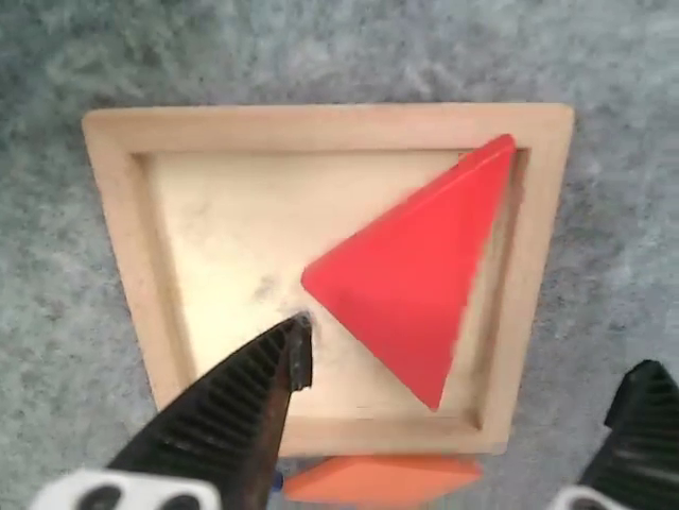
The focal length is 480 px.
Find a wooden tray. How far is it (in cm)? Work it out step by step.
Location: (223, 199)
Endpoints: (123, 282), (540, 277)
Span in pixels = sqrt((540 - 123)^2 + (282 - 277)^2) = 417 px
Real span: about 12.5 cm
Depth = focal length * real span / span in pixels = 480 * 12.5 / 417 = 14.4 cm
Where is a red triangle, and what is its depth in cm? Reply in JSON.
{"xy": [395, 282], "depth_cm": 14.5}
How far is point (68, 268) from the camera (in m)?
0.150
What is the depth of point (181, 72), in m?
0.125
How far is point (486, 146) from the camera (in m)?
0.128
